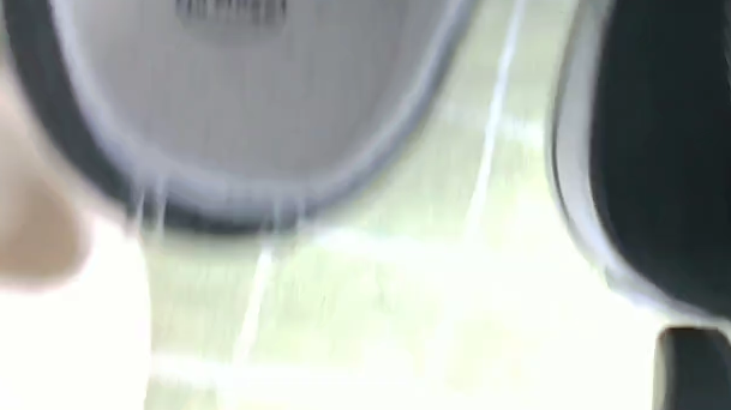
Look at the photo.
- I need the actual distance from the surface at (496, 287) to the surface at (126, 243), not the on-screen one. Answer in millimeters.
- Approx. 97 mm.
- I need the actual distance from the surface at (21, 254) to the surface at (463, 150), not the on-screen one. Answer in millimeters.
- Approx. 114 mm.
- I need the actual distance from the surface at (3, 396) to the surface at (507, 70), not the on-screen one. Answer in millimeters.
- Approx. 147 mm.
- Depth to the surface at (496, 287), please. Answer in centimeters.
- Approx. 29.7 cm.
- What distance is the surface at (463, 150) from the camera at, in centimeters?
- Approx. 29.4 cm.
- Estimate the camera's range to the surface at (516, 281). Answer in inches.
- Approx. 11.7 in.
